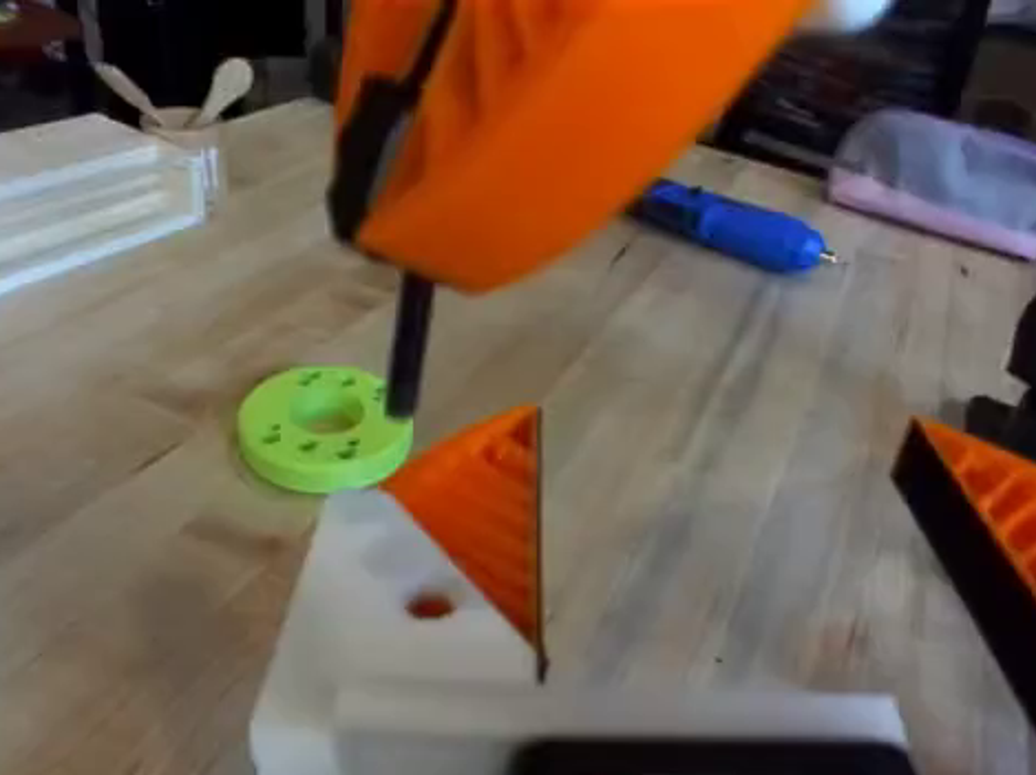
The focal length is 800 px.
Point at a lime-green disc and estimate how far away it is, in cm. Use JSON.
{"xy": [323, 444], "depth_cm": 40.7}
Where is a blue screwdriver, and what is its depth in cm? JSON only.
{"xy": [749, 232], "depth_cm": 68.6}
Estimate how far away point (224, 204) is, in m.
0.66
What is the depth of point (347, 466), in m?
0.40
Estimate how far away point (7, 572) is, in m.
0.35
